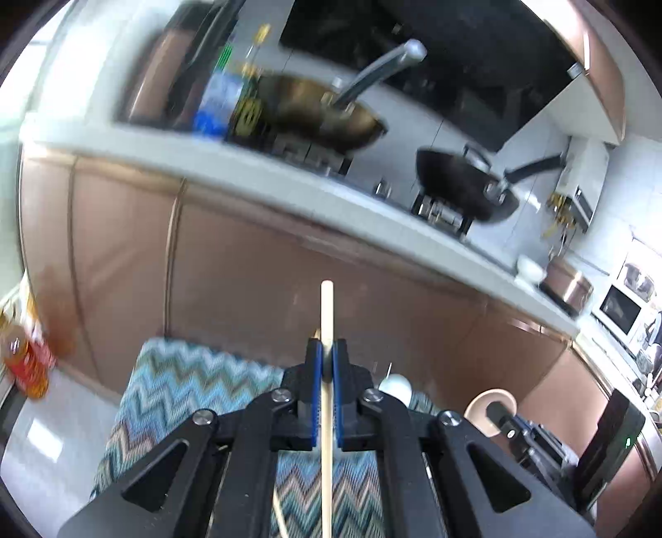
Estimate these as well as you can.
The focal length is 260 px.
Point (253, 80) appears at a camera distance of 55.0 centimetres.
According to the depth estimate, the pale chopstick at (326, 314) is 13.1 centimetres from the camera.
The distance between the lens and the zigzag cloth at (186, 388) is 33.8 centimetres.
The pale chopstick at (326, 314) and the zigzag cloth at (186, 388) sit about 34.6 centimetres from each other.
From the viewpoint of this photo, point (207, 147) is 26.9 centimetres away.
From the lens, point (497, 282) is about 39.8 centimetres away.
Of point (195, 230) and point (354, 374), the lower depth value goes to point (354, 374).
